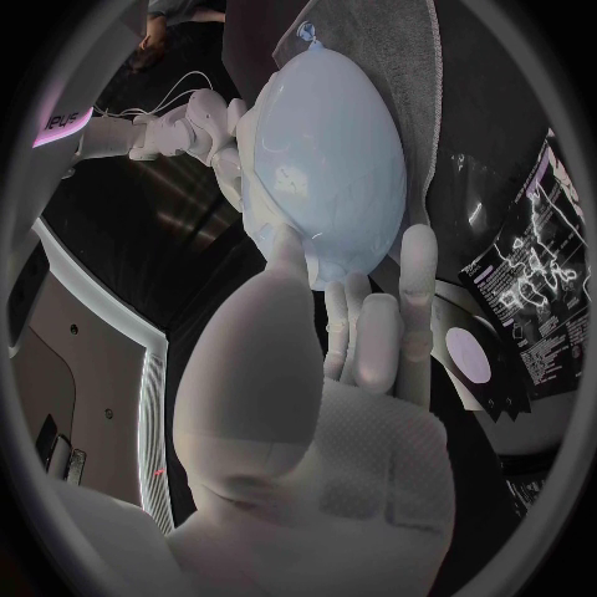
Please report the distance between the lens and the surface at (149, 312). 43.7 inches
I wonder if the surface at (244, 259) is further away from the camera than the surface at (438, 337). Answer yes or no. yes
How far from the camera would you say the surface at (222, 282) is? 47.1 inches
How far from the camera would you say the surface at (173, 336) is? 49.1 inches
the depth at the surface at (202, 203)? 35.1 inches
